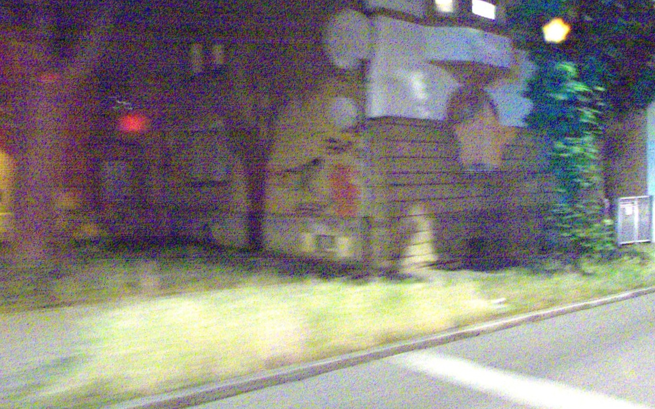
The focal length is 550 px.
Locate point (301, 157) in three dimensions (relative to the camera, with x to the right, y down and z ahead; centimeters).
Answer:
(-59, -105, 1285)

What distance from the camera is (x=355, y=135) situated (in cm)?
1129

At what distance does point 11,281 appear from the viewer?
7872 millimetres

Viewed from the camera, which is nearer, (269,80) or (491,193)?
(491,193)

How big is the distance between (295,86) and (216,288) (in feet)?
19.6

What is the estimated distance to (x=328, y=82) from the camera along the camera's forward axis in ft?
39.1

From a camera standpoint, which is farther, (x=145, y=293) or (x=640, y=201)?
(x=640, y=201)

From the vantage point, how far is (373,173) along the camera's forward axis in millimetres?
10857

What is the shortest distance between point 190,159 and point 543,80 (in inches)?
444

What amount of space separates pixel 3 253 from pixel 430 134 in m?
7.85

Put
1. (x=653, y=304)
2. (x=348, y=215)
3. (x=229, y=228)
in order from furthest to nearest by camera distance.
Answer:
(x=229, y=228) → (x=348, y=215) → (x=653, y=304)

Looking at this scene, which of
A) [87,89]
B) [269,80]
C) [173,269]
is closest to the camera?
[173,269]

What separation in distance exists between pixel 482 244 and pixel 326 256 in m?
3.61

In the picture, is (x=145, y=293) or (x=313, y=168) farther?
(x=313, y=168)

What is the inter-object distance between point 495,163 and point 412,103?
9.99 ft

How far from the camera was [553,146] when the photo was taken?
982 centimetres

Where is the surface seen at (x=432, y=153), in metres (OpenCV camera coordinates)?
(2.21, -1.03, 11.51)

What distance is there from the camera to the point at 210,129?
643 inches

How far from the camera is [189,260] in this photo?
1039cm

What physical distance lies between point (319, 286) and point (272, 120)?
6181 millimetres

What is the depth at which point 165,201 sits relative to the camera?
19129 millimetres

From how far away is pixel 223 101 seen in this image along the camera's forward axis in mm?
15683

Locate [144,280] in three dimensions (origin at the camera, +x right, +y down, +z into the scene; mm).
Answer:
(-2689, 1065, 8212)
